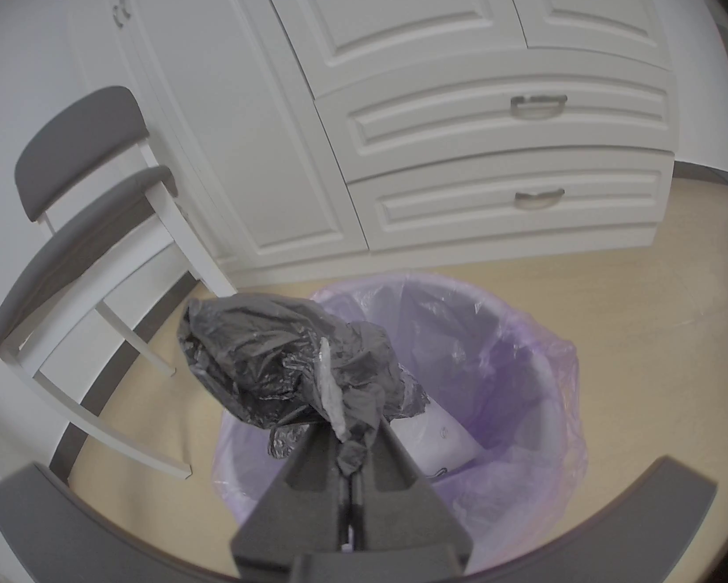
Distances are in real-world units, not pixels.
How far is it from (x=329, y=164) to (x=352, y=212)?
12.1cm

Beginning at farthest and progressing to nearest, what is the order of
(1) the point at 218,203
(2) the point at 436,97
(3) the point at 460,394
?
(1) the point at 218,203
(2) the point at 436,97
(3) the point at 460,394

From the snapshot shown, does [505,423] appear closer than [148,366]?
Yes

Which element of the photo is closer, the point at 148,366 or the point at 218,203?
the point at 218,203

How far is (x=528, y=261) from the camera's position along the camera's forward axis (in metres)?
0.487

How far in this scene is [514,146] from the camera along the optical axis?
0.333 meters

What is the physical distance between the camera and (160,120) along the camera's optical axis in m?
0.379

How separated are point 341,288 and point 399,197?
13.08 inches

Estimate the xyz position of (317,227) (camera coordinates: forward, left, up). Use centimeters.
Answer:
(55.7, 11.6, 16.0)

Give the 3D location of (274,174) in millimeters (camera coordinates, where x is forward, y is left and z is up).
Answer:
(471, 205, 273)

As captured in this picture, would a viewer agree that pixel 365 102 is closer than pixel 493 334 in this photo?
No

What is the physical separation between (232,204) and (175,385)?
558 millimetres

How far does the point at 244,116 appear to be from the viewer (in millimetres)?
377

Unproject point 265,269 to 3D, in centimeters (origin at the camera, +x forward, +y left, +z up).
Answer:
(71.7, 32.8, 7.1)

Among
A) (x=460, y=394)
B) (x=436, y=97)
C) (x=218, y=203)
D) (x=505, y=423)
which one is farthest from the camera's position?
(x=218, y=203)

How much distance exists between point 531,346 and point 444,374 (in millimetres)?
89

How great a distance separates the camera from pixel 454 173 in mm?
403

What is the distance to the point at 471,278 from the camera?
516 millimetres

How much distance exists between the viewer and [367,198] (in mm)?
479

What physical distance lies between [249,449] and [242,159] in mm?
574

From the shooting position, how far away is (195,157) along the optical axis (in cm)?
45.7

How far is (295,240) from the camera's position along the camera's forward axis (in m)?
0.601

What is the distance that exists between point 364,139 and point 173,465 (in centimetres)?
73.7
